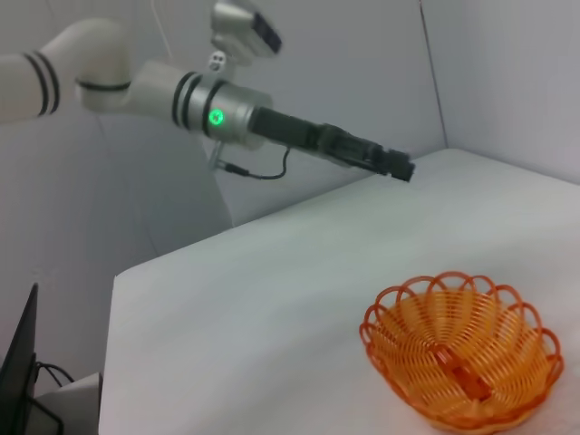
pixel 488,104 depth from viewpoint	0.806 m
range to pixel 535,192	0.687 m
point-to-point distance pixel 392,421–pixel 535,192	0.401 m
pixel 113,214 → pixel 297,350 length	0.843 m
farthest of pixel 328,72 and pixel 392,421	pixel 328,72
